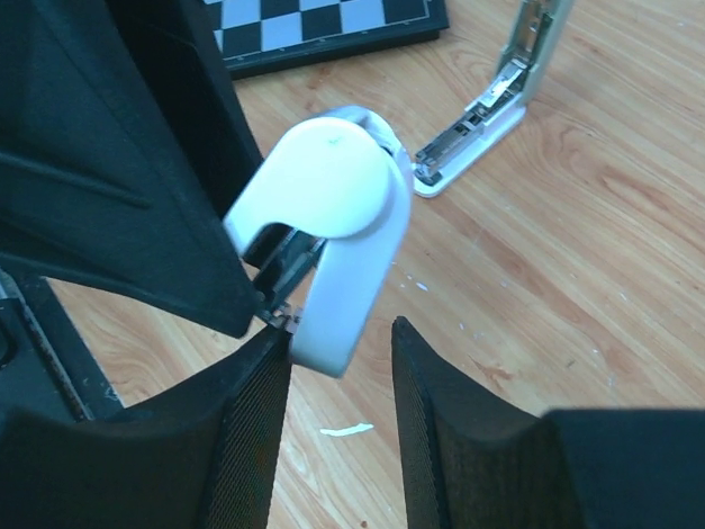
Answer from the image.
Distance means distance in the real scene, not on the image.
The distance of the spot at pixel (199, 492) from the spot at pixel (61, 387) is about 0.363 m.
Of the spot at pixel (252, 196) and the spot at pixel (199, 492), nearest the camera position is the spot at pixel (199, 492).
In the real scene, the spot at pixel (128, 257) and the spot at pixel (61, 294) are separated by 0.336 m, point to point.
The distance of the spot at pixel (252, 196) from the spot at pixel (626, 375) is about 0.274 m.
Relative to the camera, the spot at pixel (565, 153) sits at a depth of 0.347 m.
